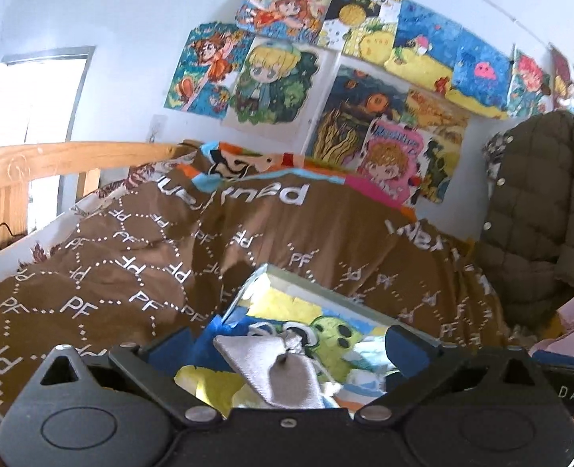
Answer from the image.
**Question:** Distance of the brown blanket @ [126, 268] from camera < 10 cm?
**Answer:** nope

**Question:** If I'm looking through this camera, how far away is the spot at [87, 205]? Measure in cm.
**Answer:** 43.2 cm

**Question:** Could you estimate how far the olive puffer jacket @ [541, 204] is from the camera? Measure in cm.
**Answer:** 57.3 cm

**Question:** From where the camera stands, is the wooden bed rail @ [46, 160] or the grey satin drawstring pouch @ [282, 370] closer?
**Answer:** the grey satin drawstring pouch

